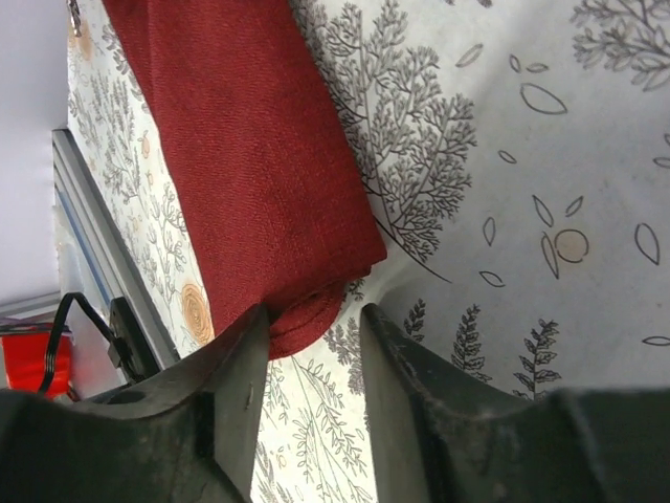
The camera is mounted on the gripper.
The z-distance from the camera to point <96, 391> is 53.7 cm.
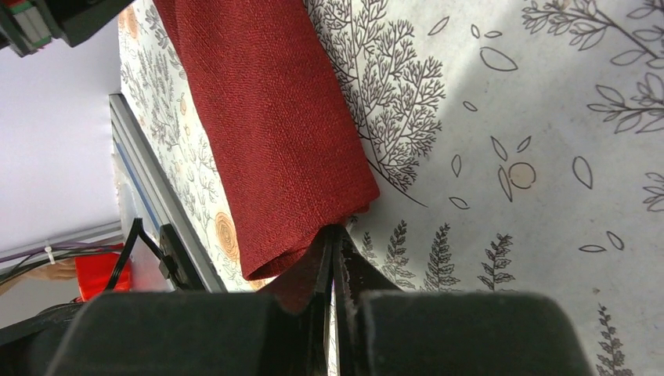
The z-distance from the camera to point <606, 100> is 7.6 cm.
